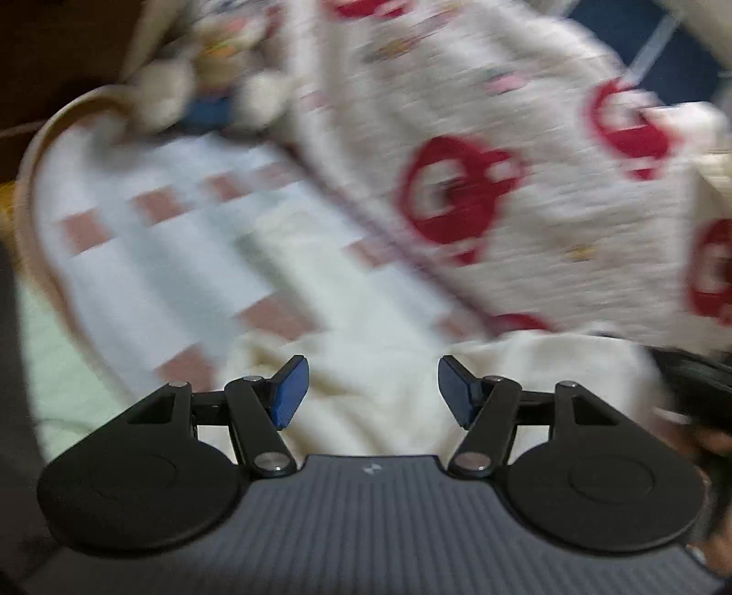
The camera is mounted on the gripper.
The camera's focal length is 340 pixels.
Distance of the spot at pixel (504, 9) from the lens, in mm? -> 489 millimeters
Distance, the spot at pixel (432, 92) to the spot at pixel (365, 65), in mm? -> 155 millimeters
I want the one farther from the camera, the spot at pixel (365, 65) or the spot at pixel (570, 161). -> The spot at pixel (365, 65)
